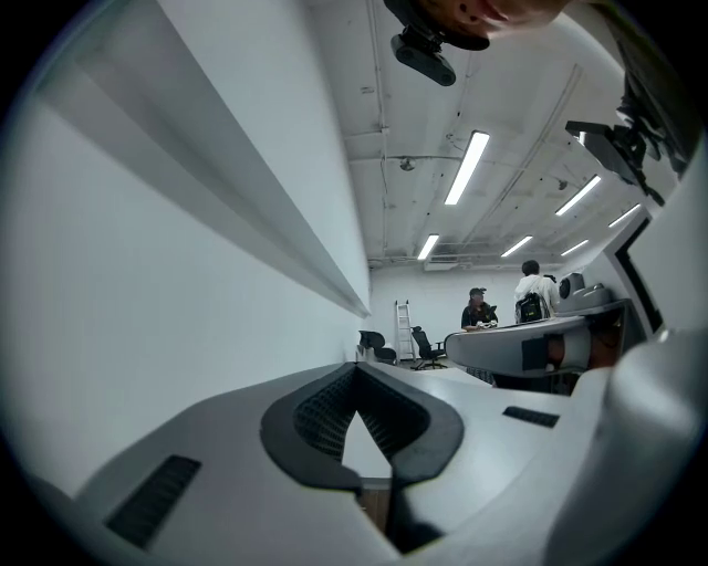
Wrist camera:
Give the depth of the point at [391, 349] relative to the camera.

1.55 meters

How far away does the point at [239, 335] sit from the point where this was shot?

0.44 meters

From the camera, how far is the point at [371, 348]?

1.63 meters

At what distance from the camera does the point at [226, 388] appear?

0.35 meters

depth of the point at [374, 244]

3.96 meters

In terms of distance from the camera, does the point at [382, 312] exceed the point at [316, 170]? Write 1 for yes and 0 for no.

1

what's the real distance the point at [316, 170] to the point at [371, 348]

1.57 meters

